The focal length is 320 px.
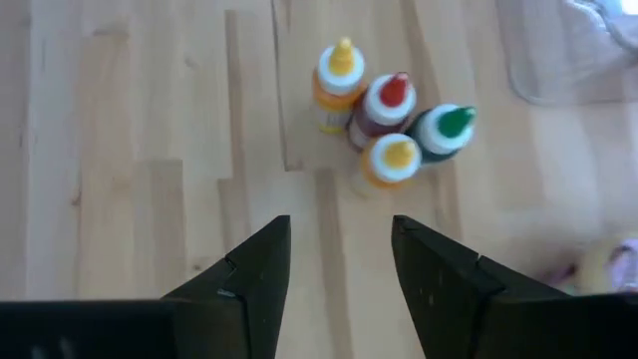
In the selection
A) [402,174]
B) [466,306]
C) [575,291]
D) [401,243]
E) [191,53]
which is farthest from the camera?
[191,53]

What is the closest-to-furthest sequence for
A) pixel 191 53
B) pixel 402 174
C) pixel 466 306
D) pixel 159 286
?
pixel 466 306 → pixel 402 174 → pixel 159 286 → pixel 191 53

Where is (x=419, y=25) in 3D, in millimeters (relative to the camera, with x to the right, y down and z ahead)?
(93, -140, 295)

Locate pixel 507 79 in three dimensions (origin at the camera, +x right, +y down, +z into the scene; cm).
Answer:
(17.1, -8.9, 28.9)

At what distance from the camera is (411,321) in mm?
262

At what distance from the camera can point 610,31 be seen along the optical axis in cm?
29.4

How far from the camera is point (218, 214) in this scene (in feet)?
0.89

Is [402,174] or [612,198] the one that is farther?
[612,198]

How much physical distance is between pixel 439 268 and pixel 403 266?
0.02 m

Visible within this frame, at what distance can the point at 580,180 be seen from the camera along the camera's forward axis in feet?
0.91

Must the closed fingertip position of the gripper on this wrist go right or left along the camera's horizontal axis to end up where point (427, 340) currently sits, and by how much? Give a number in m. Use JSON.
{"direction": "right", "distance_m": 0.018}

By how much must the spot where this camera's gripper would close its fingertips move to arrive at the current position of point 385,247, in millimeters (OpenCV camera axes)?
(46, 38, 160)

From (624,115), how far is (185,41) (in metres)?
0.40

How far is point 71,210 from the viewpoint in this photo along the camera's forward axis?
0.27 metres

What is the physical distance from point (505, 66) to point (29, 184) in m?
0.43

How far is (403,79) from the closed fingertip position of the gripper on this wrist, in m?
0.11

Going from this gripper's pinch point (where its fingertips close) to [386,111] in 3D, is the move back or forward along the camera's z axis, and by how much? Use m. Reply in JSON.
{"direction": "forward", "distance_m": 0.077}

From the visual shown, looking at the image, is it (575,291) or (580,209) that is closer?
(575,291)

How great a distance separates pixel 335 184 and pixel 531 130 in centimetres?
18.0

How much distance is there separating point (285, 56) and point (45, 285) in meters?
0.28

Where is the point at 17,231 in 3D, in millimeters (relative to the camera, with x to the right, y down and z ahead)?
(-251, 44, 269)

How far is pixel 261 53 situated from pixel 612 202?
331 millimetres

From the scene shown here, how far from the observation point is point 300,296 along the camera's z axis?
0.868 feet

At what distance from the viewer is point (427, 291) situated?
0.08 metres

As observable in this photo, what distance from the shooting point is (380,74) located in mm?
289

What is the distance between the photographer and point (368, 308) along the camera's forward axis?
0.26 meters

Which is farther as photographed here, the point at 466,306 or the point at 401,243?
the point at 401,243
